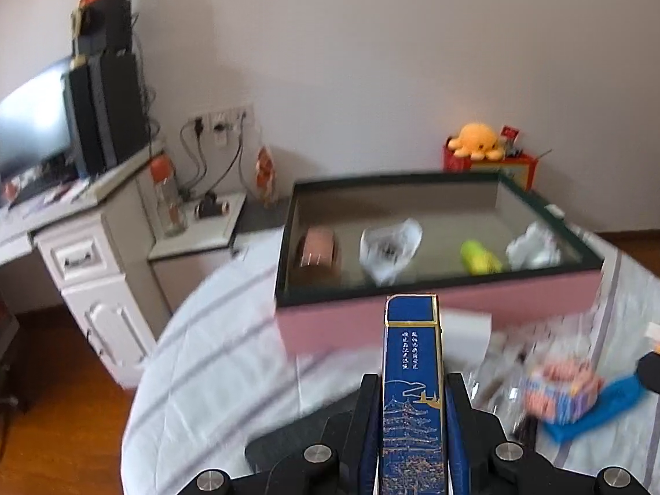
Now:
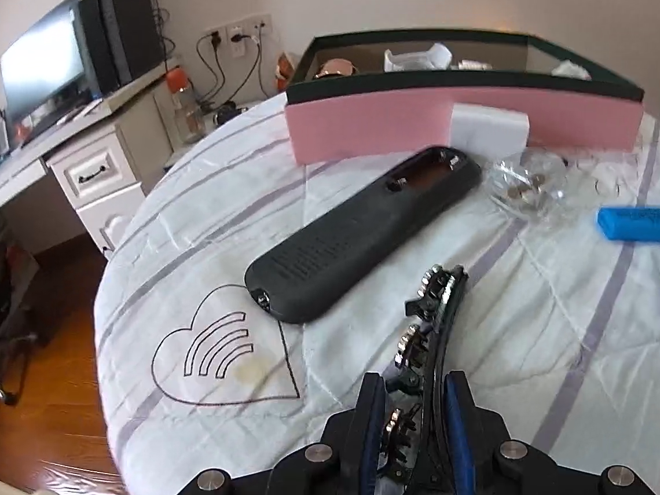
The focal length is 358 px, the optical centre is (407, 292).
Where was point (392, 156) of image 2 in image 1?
[371, 353]
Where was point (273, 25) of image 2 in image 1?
[255, 116]
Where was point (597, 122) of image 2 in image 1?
[556, 298]
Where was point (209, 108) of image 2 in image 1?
[191, 197]
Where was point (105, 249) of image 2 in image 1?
[89, 333]
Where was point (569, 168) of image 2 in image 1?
[526, 360]
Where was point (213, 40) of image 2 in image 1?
[196, 128]
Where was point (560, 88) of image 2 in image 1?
[523, 277]
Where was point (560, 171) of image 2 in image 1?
[517, 371]
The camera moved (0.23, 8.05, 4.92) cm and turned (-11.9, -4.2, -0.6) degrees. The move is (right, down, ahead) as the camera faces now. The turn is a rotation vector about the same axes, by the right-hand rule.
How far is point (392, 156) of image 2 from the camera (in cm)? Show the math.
Same point in image 1: (371, 353)
Lens distortion: too large to triangulate
Depth by eye ≈ 22.8 cm
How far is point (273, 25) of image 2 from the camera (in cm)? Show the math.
Same point in image 1: (255, 116)
Lens distortion: too large to triangulate
Depth by eye ≈ 91.9 cm
